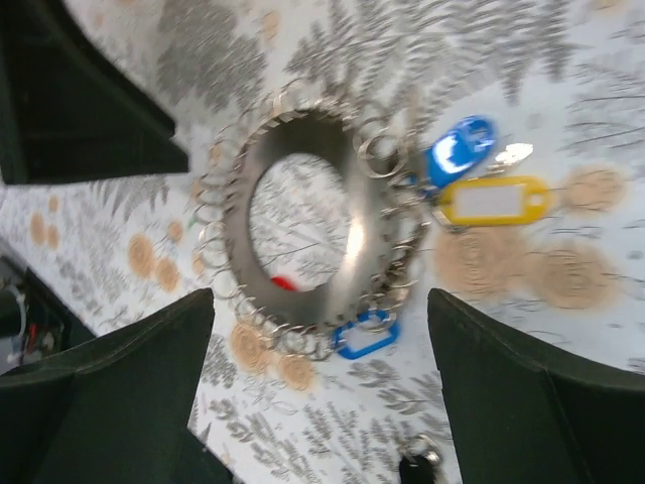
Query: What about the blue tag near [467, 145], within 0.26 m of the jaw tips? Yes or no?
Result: yes
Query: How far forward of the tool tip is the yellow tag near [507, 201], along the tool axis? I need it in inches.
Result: 2.2 in along the approach axis.
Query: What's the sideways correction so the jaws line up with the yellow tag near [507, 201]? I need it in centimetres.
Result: Close to 8.9 cm right.
